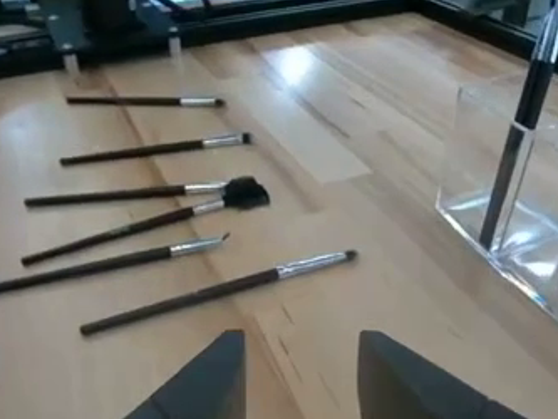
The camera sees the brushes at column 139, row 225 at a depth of 0.330 m.
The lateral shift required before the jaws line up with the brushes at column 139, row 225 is 0.081 m to the left.
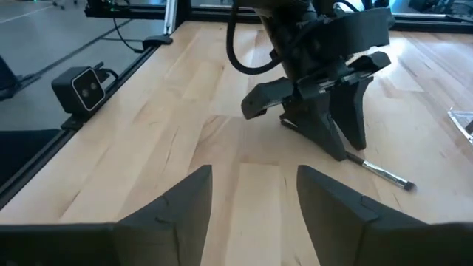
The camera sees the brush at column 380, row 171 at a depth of 0.245 m.
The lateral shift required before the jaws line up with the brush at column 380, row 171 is 0.140 m to the right.
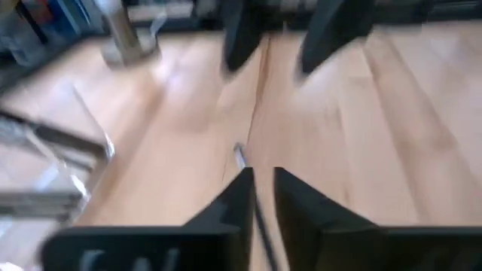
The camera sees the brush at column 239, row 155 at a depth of 0.229 m.
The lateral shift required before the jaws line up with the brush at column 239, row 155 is 0.013 m to the left.
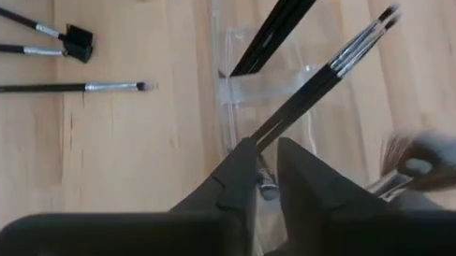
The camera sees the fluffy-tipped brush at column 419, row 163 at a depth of 0.102 m.
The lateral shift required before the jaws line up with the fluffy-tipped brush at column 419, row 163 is 0.050 m to the right.
